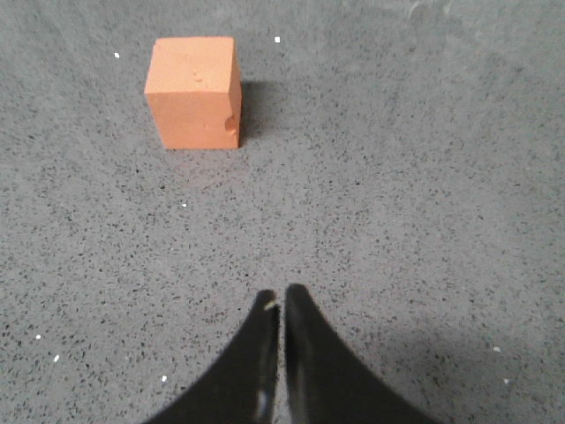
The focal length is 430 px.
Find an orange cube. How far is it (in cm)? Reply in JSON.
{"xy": [192, 86], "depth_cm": 30.3}
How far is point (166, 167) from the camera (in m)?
0.343
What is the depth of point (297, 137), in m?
0.355
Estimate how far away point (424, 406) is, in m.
0.247
